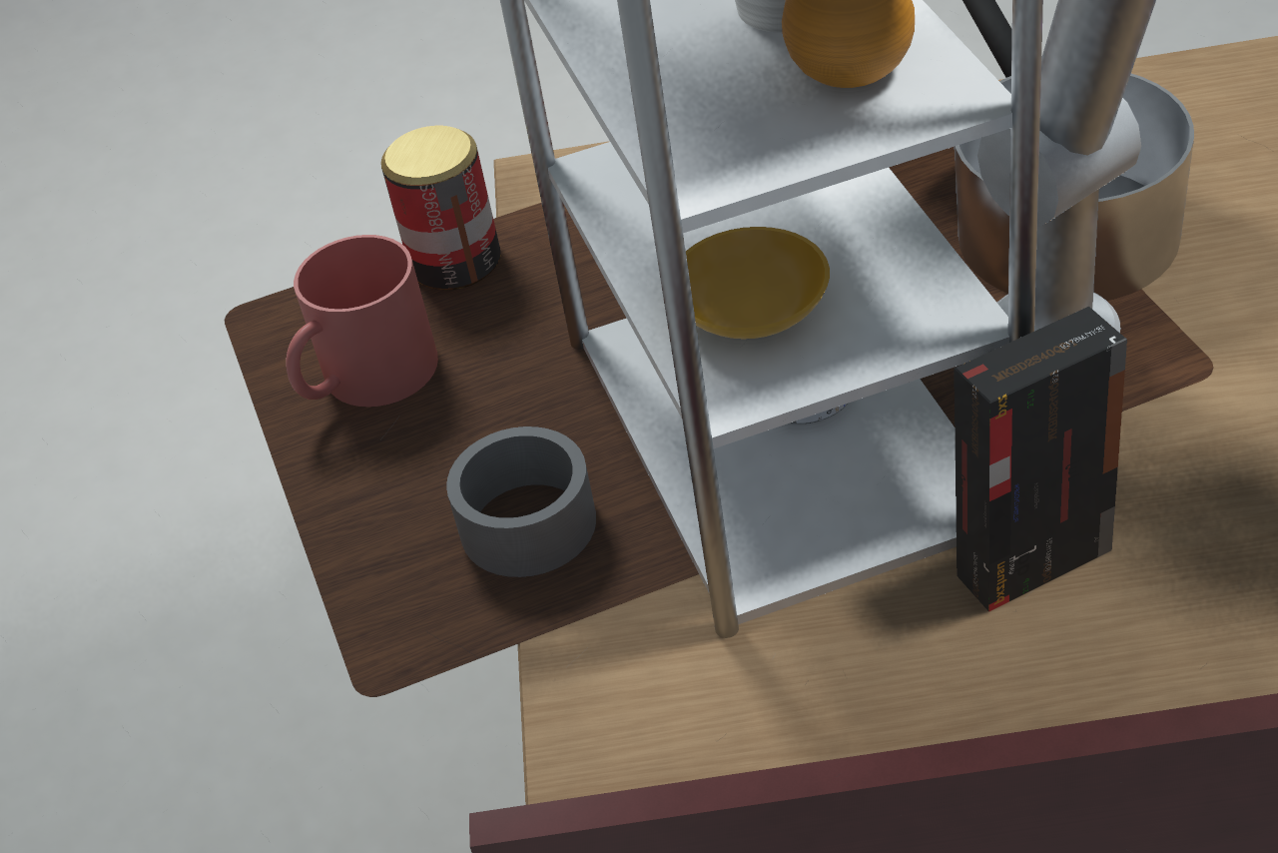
Tell me by how much the can @ column 441, row 206 is farther from the camera than the bowl @ column 755, row 281.
About 0.25 m.

does the camera sit more than 3.2 m from the mug @ column 367, row 337
Reply YES or NO.
NO.

Distance between the bowl @ column 755, row 281 and the can @ column 441, row 206 please
About 0.34 m.

Is the surface at column 1109, row 364 less than 0.7 m away from where the picture was taken? Reply YES or NO.
NO.

hey which is further back, the surface at column 76, row 215 or the surface at column 1068, row 391
The surface at column 76, row 215.

Distance from the mug @ column 367, row 337 to the surface at column 237, row 467?
About 0.98 m.

